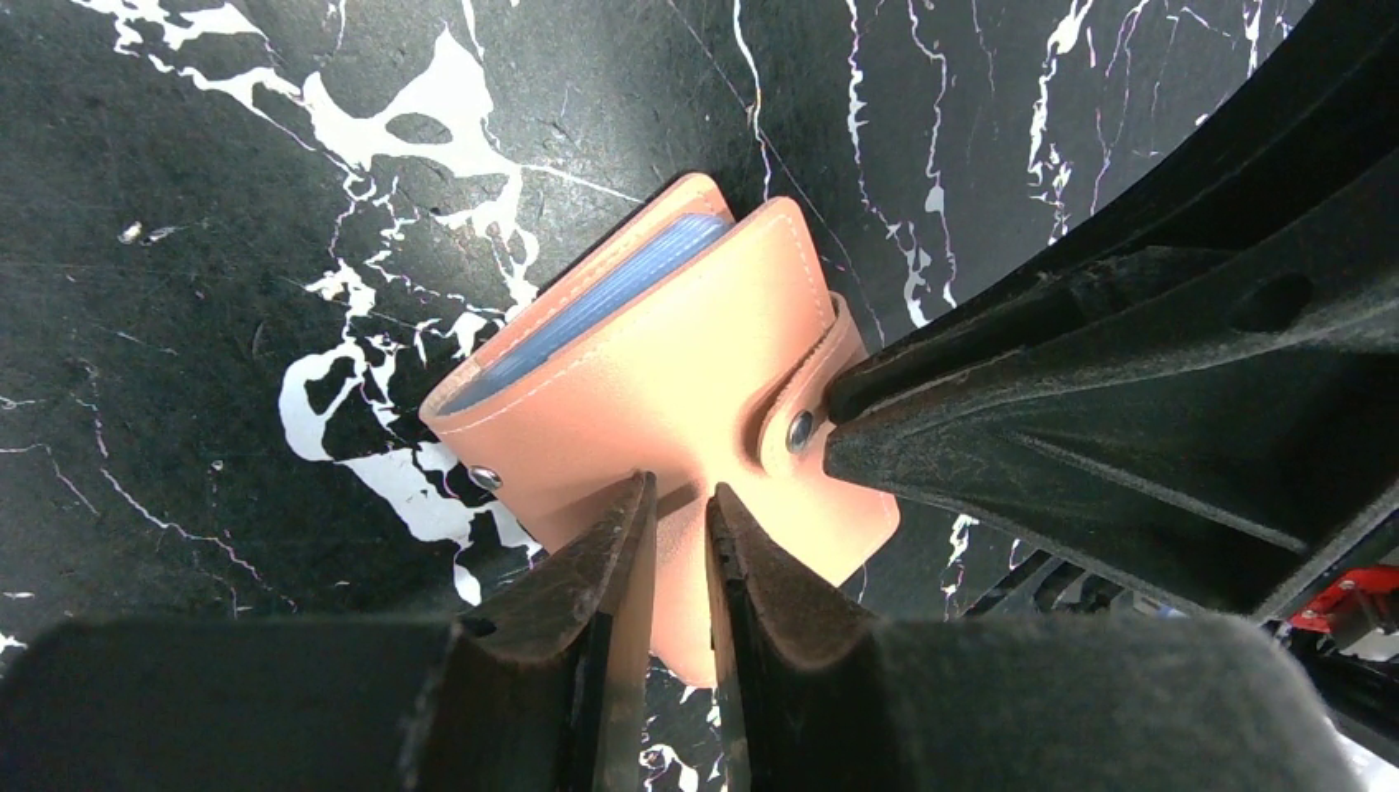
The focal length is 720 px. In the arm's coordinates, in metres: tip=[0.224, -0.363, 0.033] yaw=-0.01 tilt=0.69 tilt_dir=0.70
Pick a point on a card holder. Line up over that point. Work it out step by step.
Card holder: at (654, 372)
Spot straight below the gripper: (670, 484)
Gap right in the image ≈ -0.004 m
Gap up in the image ≈ 0.027 m
Image right, in the arm's axes = (cos(yaw), sin(yaw)) = (cos(-0.01), sin(-0.01)) = (1.000, -0.010)
Image up, in the arm's axes = (-sin(yaw), cos(yaw)) = (0.010, 1.000)
Move = gap right × image right + gap up × image up = -0.004 × (1.000, -0.010) + 0.027 × (0.010, 1.000) = (-0.004, 0.027) m
Target = tip + move = (0.224, -0.363) + (-0.004, 0.027) = (0.220, -0.336) m
Length of the move = √((-0.004)² + 0.027²) = 0.027 m
Already lined up (within 0.02 m)? 0.027 ≥ 0.02, so no
